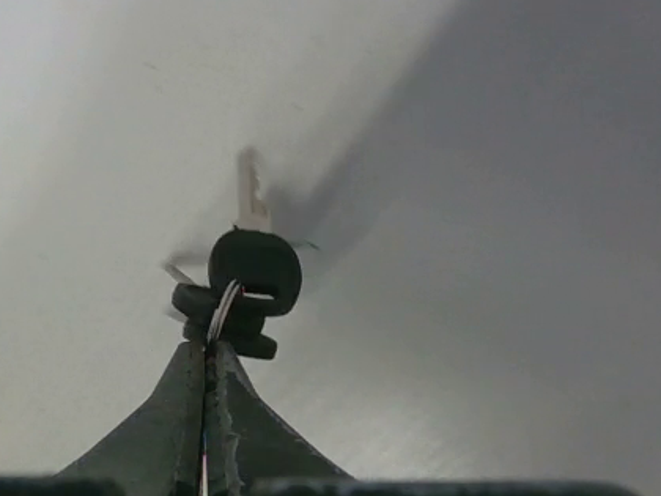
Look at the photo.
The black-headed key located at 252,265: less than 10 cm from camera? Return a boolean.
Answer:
false
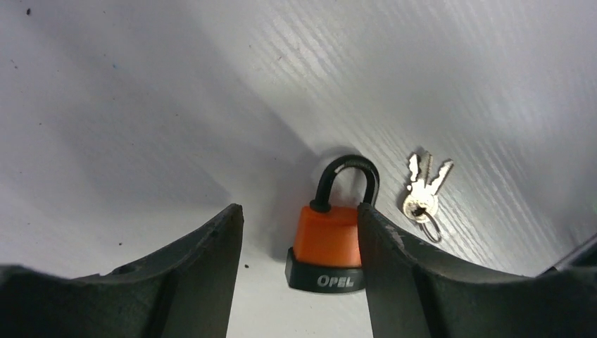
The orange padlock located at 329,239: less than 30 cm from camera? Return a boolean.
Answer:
true
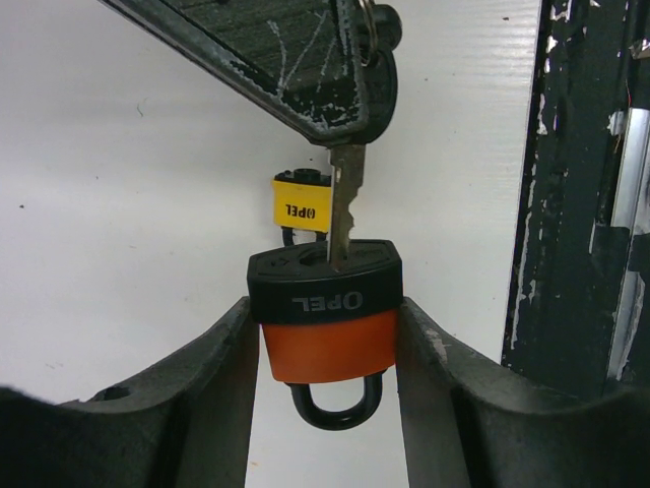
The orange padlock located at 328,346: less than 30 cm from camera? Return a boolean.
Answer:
true
